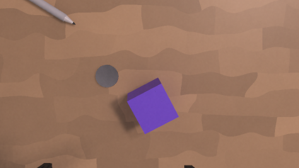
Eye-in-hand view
Prompt: What depth would a depth sensor at the camera report for pixel (50, 113)? Tell me briefly.
Response: Roughly 30.1 centimeters from the viewpoint.

Prompt: Where along the depth axis is the coin seen at (106, 75), counting from the camera? Tell me briefly.
Response: Around 29.5 centimeters.

Prompt: Could you estimate how far pixel (63, 109) is from the camera? Tell me briefly.
Response: Approximately 30.1 centimeters.

Prompt: depth of the block seen at (151, 105)
Tell me briefly.
Response: Around 26.9 centimeters.

